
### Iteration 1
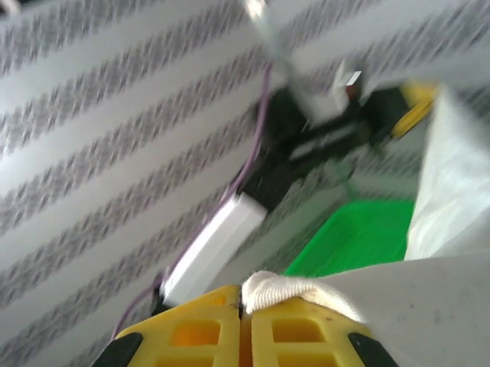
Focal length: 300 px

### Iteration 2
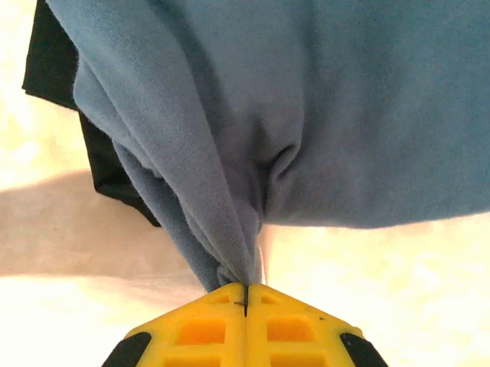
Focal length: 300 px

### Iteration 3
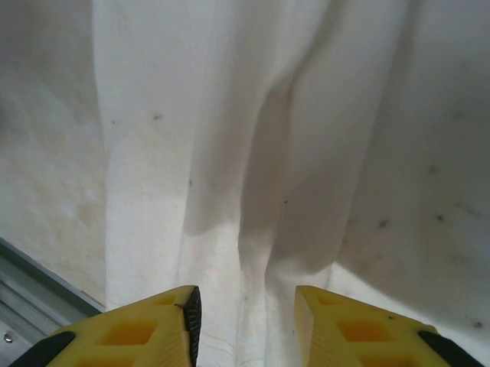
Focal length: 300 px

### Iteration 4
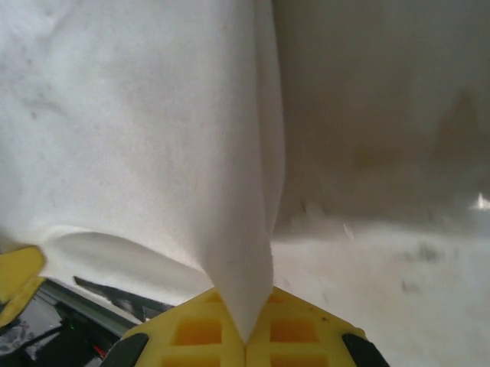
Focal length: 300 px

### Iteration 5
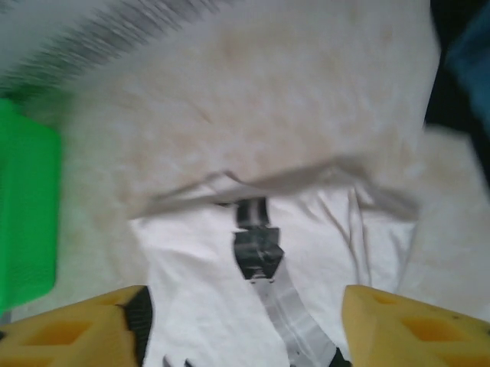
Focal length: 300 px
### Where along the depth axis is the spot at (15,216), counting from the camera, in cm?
roughly 46.9 cm

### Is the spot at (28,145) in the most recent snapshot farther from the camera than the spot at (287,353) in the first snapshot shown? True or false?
true

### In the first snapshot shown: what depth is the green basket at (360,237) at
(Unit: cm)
roughly 90.8 cm

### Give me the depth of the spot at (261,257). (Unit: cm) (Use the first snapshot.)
roughly 90.4 cm

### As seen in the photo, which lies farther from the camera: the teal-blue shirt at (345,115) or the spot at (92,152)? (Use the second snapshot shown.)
the spot at (92,152)

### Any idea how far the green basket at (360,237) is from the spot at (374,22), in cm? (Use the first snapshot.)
roughly 58.6 cm

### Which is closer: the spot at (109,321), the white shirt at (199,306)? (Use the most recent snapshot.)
the spot at (109,321)

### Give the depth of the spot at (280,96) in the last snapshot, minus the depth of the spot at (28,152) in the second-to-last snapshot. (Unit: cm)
12.9 cm

